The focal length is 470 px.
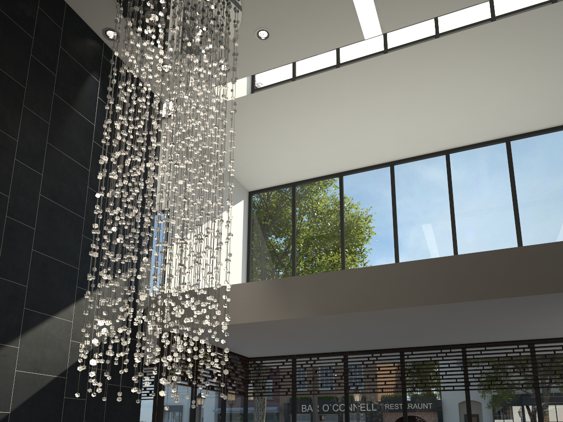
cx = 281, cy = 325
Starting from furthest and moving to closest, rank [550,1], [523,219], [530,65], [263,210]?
[263,210], [523,219], [530,65], [550,1]

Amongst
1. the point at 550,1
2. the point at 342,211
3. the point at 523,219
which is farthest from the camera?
the point at 342,211

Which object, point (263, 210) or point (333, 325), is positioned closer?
point (333, 325)

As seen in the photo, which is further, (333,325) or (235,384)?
(235,384)

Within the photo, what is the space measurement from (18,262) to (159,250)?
212 centimetres

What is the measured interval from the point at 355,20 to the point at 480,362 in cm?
457

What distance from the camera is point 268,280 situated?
559 cm

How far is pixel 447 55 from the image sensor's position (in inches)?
222

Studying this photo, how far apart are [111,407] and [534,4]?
619cm

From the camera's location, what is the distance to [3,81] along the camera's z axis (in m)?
4.22

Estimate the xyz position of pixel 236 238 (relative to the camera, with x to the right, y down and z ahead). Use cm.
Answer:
(-78, -149, 820)

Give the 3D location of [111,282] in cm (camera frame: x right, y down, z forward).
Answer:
(-133, -33, 371)

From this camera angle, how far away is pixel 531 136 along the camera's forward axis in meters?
7.05

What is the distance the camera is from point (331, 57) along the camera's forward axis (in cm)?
570

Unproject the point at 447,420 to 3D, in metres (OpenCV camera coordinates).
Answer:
(2.33, 1.35, 6.66)

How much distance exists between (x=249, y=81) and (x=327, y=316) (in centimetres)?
328

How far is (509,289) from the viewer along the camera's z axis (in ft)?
14.9

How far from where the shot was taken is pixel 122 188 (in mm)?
5565

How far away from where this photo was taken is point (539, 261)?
448 cm

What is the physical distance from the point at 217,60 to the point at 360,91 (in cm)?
199

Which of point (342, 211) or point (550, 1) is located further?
point (342, 211)

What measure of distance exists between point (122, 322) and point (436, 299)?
11.3 ft

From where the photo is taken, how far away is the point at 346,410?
721 centimetres
